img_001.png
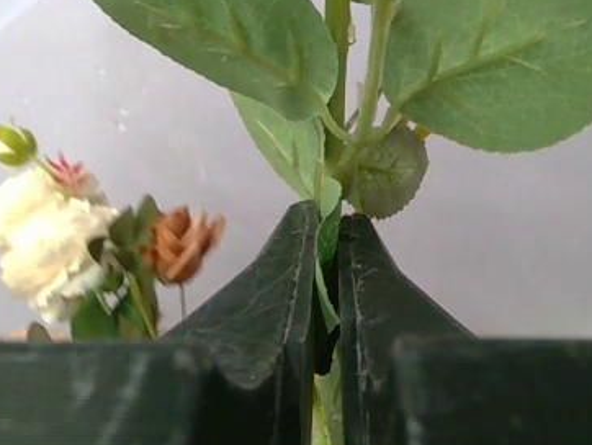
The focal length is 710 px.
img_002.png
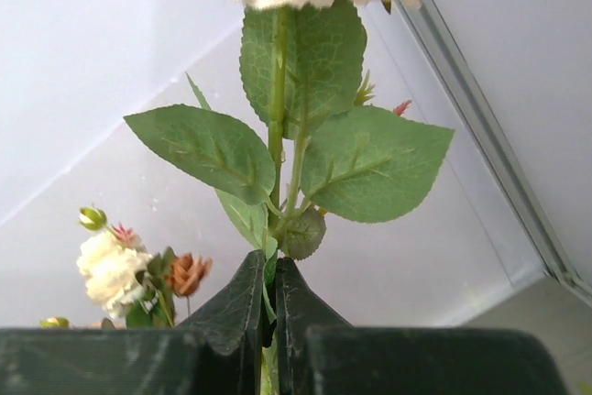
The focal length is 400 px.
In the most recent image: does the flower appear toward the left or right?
left
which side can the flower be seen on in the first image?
left
